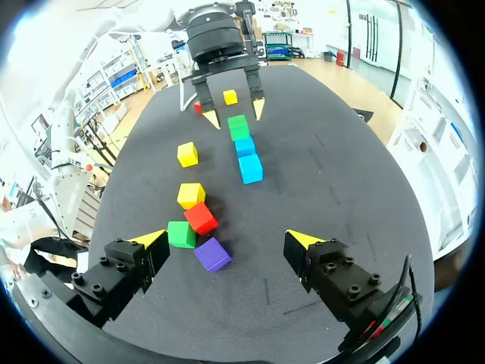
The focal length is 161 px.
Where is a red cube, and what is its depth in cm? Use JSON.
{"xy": [199, 218], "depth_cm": 19.3}
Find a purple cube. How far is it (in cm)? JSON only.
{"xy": [211, 255], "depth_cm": 16.3}
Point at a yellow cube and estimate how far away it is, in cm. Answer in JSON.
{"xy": [190, 196], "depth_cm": 21.5}
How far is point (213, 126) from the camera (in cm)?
35.5
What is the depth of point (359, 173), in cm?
21.7
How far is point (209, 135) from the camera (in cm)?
33.7
